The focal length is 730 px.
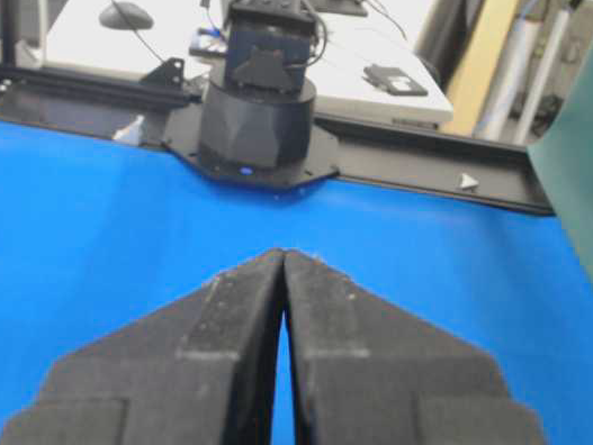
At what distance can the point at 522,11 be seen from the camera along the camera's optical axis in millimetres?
2573

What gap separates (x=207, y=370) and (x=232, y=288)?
38mm

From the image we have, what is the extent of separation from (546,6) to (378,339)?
2.779 metres

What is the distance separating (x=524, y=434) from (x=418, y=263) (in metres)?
0.646

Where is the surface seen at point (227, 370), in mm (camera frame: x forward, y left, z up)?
(88, 8, -18)

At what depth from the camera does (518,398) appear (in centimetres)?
58.1

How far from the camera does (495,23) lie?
8.272 ft

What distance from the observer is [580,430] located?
563 millimetres

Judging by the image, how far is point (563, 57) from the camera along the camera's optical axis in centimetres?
307.5

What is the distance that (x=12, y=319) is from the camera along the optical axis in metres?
0.541

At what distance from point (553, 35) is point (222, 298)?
2434 millimetres

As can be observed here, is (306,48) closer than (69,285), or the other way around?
(69,285)

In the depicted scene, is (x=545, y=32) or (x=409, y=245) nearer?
(x=409, y=245)

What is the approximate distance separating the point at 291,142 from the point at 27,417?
718 millimetres

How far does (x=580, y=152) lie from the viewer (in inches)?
33.93

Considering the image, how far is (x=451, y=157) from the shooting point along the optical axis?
3.124 feet

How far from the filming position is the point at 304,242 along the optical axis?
2.330 feet

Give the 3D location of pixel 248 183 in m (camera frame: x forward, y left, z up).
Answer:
(0.758, 0.050, 0.040)

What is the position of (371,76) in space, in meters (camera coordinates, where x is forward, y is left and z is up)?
(1.265, -0.129, 0.250)

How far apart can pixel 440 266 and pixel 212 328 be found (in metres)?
0.637

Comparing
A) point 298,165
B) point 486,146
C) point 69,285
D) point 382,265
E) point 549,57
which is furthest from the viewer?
point 549,57

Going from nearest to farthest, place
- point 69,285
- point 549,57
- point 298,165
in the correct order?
1. point 69,285
2. point 298,165
3. point 549,57

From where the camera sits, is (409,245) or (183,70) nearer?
(409,245)
